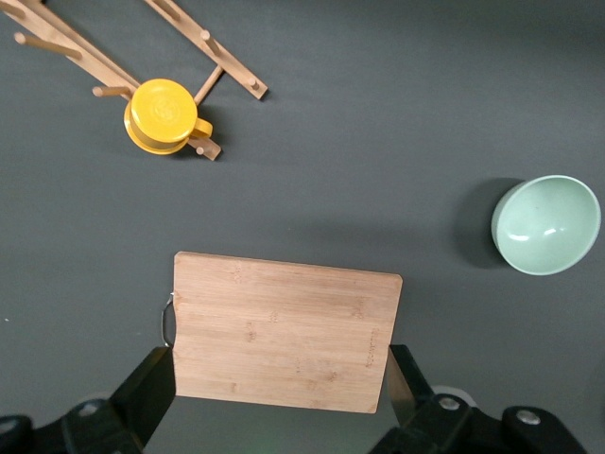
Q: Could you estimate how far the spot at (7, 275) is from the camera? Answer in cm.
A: 53.7
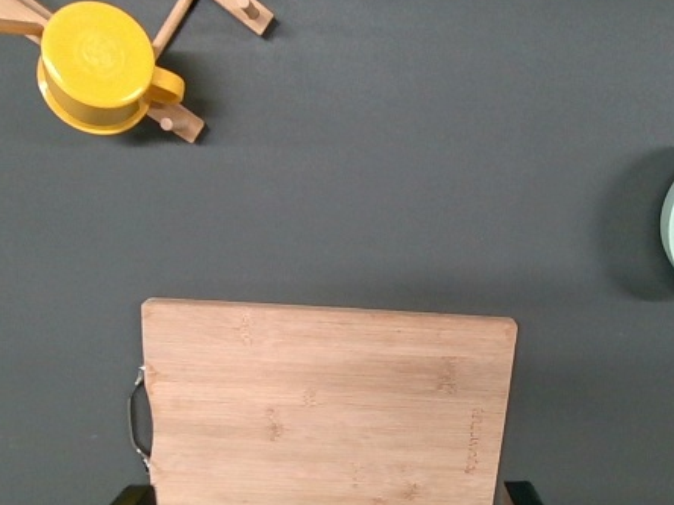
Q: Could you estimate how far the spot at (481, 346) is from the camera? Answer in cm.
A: 51.5
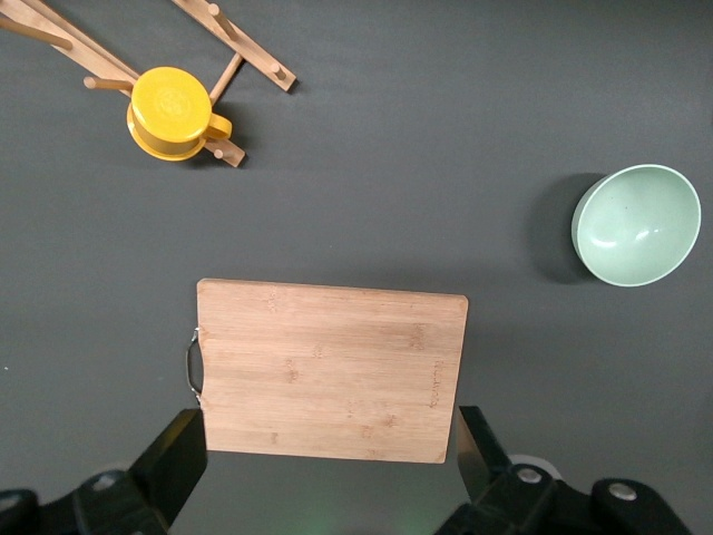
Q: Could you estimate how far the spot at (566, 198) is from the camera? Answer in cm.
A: 51.1
